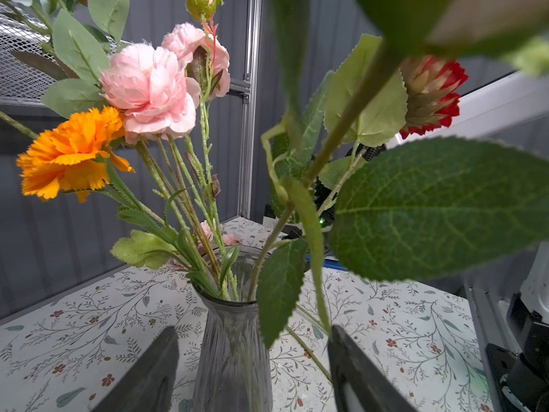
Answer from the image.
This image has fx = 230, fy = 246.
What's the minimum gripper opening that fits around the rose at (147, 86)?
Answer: 5.4 centimetres.
